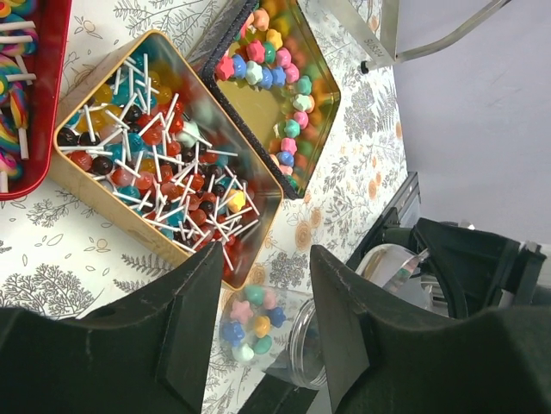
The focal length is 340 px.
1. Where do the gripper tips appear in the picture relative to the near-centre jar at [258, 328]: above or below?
Above.
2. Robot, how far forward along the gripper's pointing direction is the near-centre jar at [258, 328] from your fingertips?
1.5 inches.
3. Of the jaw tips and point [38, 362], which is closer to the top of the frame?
The jaw tips.
